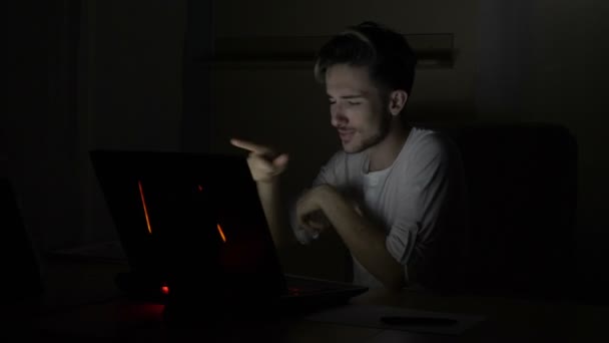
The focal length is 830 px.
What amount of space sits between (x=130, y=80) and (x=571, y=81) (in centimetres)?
147

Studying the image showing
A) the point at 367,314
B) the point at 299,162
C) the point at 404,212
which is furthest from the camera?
the point at 299,162

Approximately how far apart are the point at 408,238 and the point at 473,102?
473mm

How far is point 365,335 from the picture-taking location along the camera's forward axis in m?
1.21

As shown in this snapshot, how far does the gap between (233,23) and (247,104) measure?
0.87ft

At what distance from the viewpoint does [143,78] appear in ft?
9.43

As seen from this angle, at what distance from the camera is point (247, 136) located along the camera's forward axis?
8.68 ft

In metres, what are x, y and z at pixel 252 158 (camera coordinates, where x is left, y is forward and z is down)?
(0.12, 1.99, -0.03)

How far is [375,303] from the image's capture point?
4.83 ft

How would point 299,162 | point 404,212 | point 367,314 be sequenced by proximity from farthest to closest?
point 299,162 > point 404,212 > point 367,314

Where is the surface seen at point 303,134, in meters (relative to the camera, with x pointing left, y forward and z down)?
(0.00, 2.52, -0.11)

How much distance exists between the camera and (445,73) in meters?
2.28

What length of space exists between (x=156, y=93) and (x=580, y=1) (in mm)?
1442

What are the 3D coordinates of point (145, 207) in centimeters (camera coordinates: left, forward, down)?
(26, 137, 6)

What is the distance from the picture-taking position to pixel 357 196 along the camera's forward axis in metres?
2.19

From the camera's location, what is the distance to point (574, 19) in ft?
7.01

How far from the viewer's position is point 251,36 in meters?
2.60

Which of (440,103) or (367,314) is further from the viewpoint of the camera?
(440,103)

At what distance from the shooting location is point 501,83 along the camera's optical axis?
2.21m

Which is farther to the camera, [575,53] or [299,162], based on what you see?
[299,162]

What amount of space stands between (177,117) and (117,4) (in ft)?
1.40

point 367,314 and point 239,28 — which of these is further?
point 239,28

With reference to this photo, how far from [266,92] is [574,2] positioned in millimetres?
954
